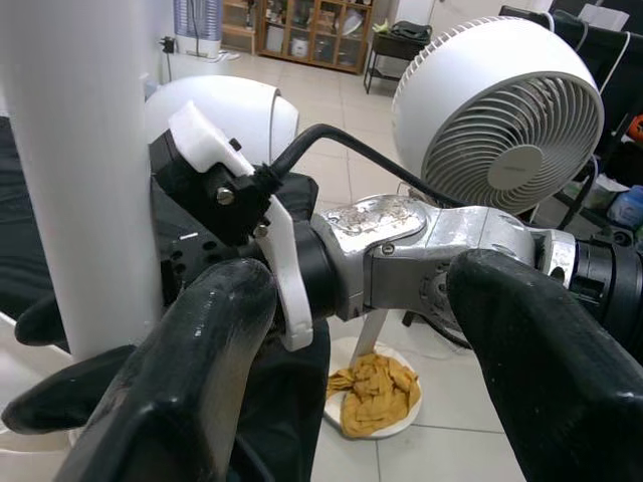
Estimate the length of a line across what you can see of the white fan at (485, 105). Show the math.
Actual size ≈ 26.3 cm
Edge pixels: (422, 51), (571, 179)
Size in pixels = √((571 - 422)² + (179 - 51)²) = 196 px
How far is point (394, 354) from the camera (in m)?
1.05
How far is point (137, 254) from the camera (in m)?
0.16
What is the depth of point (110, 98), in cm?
12.7
